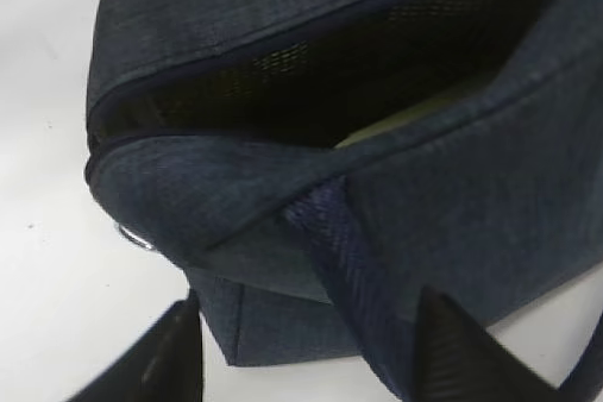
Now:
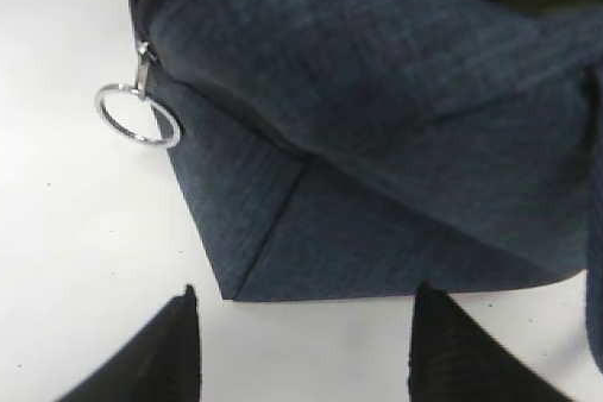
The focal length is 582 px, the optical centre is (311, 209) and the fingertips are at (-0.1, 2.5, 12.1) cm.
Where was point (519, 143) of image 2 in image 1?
[268, 255]
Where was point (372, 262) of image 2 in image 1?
[318, 329]
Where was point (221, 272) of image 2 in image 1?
[221, 345]
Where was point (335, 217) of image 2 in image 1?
[273, 299]
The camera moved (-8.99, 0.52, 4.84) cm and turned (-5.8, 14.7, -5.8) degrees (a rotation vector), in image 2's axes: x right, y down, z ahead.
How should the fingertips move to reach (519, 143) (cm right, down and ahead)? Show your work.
Match in image 1: (268, 255)
Lens distortion: small
Corrected for the turn = (268, 255) rotated by (5.8, -14.7, 5.8) degrees = (110, 184)
Parallax in x = 110 - 519 = -409 px
Pixels from centre = 110 - 311 = -201 px
Depth = (focal length · move right - pixels from centre · move ahead) / parallax = (582 · (-8.99) - (-201) · 4.84) / (-409) = (-5232.18 - (-972.84)) / (-409) = -4259.34 / (-409) = 10.4 cm
Right of the camera = (x - centre x) · depth / focal length = (519 - 311) · 10.4 / 582 = 3.7 cm
Down from the camera = (y - centre y) · depth / focal length = (143 - 209) · 10.4 / 582 = -1.2 cm
From the fingertips = (right, down, depth) - fingertips = (3.7, -1.2, 10.4) - (-0.1, 2.5, 12.1) = (3.8, -3.7, -1.7) cm
Between the fingers? no
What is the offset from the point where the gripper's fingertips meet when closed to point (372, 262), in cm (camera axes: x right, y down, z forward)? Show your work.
Match in image 1: (318, 329)
Lens distortion: small
Corrected for the turn = (318, 329) rotated by (5.8, -14.7, 5.8) degrees = (157, 264)
Parallax in x = 157 - 372 = -215 px
Pixels from centre = 157 - 311 = -154 px
Depth = (focal length · move right - pixels from centre · move ahead) / parallax = (582 · (-8.99) - (-154) · 4.84) / (-215) = (-5232.18 - (-745.36)) / (-215) = -4486.82 / (-215) = 20.9 cm
Right of the camera = (x - centre x) · depth / focal length = (372 - 311) · 20.9 / 582 = 2.2 cm
Down from the camera = (y - centre y) · depth / focal length = (262 - 209) · 20.9 / 582 = 1.9 cm
From the fingertips = (right, down, depth) - fingertips = (2.2, 1.9, 20.9) - (-0.1, 2.5, 12.1) = (2.3, -0.6, 8.8) cm
Between the fingers? no
